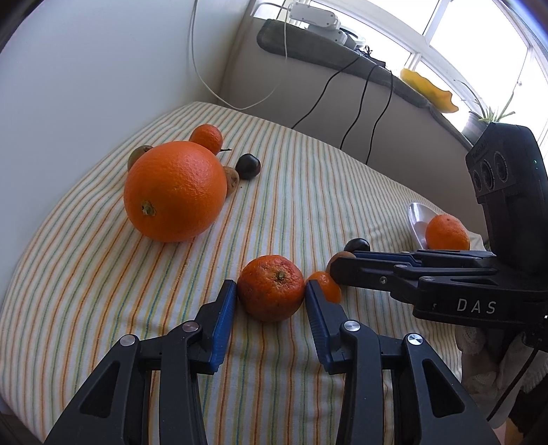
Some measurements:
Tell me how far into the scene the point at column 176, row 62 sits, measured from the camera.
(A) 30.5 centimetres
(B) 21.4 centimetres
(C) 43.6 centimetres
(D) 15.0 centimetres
B
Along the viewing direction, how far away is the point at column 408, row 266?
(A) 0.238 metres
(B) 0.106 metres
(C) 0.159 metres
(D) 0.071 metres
B
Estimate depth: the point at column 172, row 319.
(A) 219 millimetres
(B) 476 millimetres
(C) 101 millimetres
C
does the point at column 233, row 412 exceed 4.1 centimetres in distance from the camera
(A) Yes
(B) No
A
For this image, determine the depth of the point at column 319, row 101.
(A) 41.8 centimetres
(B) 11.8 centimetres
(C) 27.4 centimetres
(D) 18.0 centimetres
A
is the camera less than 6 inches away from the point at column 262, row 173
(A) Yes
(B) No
B
